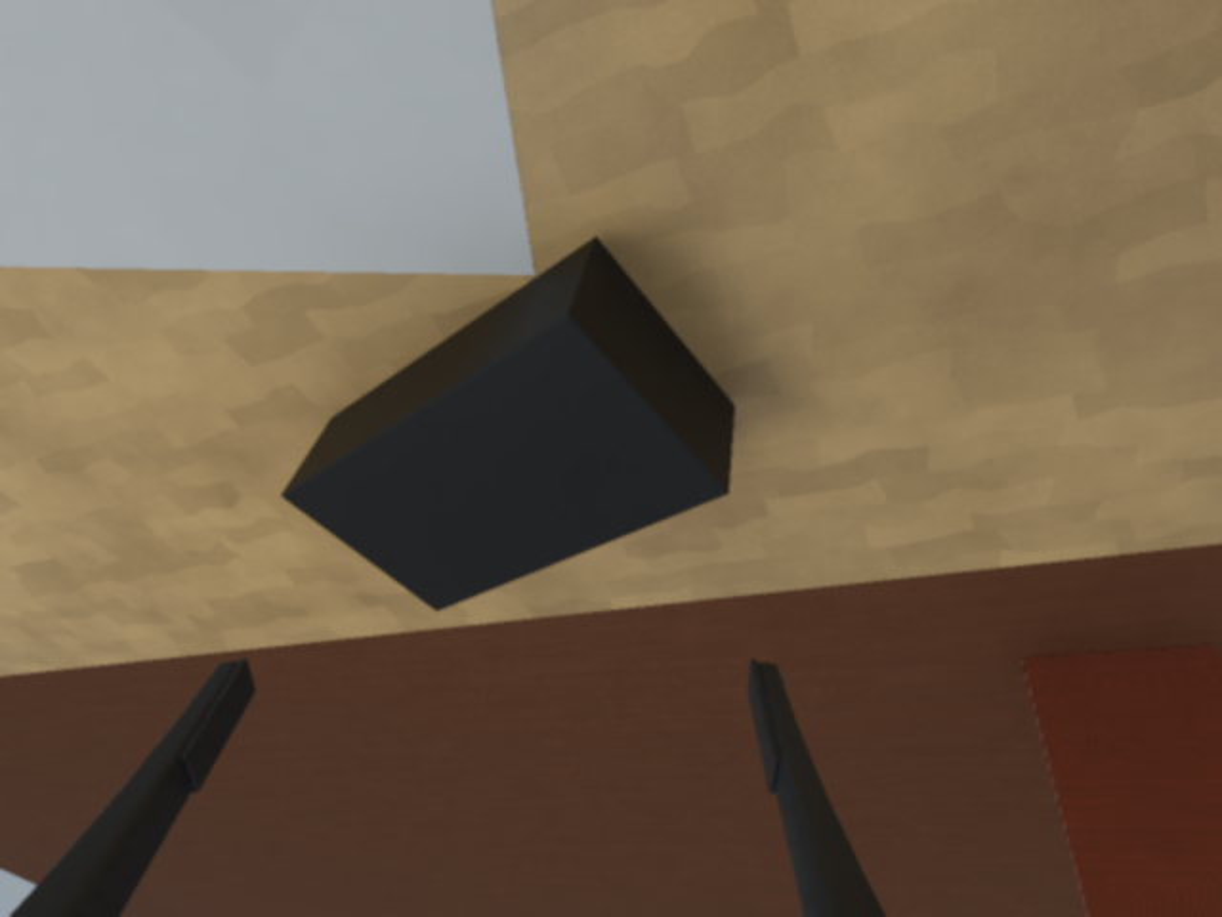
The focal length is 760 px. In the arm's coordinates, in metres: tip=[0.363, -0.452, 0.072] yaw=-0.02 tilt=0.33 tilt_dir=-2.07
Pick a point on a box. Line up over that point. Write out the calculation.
Box: at (524, 438)
Going straight down, the gripper lands at: (632, 232)
Error right in the picture ≈ -0.024 m
Error up in the picture ≈ -0.044 m
Picture right, in the arm's axes = (cos(yaw), sin(yaw)) = (cos(-0.02), sin(-0.02)) = (1.000, -0.020)
Picture up, in the arm's axes = (-sin(yaw), cos(yaw)) = (0.020, 1.000)
Move = error right · picture right + error up · picture up = -0.024 · (1.000, -0.020) + (-0.044) · (0.020, 1.000) = (-0.025, -0.044) m
Goal = tip + move = (0.363, -0.452) + (-0.025, -0.044) = (0.338, -0.496) m
Distance to move = √((-0.025)² + (-0.044)²) = 0.051 m
Lined up before the move (within 0.02 m)? 0.051 ≥ 0.02, so no
